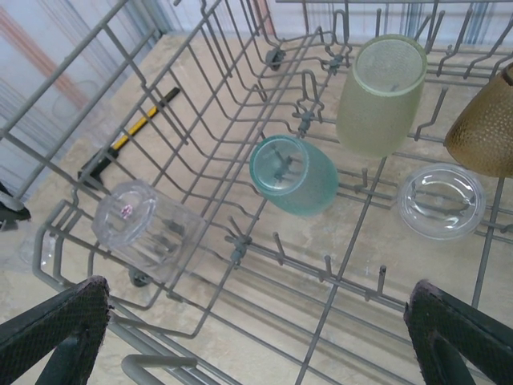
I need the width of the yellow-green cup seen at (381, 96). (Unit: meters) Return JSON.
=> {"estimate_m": 0.069}
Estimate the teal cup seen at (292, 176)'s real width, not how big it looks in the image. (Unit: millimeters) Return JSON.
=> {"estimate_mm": 64}
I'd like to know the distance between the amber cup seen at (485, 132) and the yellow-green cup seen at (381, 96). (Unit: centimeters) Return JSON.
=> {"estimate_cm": 9.3}
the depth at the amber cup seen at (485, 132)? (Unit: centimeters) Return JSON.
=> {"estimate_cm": 26.7}
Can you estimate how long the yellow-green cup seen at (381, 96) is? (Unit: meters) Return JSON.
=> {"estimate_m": 0.124}
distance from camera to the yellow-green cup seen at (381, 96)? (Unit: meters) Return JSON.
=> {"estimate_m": 0.274}
